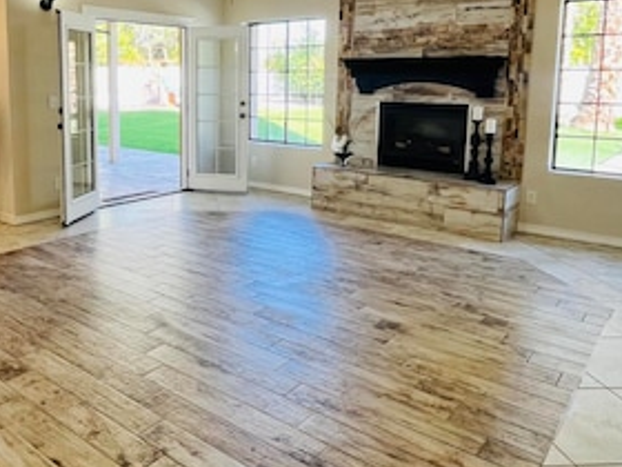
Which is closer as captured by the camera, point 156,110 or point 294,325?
point 294,325

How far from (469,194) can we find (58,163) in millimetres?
4140

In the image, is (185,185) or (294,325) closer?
(294,325)

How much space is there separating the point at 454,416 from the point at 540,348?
3.32 ft

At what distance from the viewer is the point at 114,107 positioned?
945cm

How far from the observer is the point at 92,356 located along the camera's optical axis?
120 inches

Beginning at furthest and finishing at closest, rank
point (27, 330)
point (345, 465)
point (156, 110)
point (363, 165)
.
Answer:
point (156, 110) → point (363, 165) → point (27, 330) → point (345, 465)

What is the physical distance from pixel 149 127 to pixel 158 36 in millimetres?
2330

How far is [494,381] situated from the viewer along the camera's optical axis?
3233 millimetres

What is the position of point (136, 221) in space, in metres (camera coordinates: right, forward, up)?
(-1.86, 5.79, 0.14)

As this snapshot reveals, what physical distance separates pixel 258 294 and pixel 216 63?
4.03 meters

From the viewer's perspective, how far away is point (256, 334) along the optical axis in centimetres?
348

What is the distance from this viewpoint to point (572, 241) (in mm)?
5886

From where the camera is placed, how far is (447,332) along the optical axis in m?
3.75

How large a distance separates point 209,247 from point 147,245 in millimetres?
561

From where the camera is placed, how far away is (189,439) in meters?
2.50

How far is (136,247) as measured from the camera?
16.2 ft

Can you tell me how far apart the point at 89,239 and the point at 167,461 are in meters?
3.25

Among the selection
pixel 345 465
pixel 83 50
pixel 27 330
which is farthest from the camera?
pixel 83 50

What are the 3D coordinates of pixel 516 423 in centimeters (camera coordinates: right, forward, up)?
(85, 290, -80)

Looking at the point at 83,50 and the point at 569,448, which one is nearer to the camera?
the point at 569,448

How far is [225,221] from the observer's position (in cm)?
595

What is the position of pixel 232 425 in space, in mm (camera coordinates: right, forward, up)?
(-377, 2616, -821)
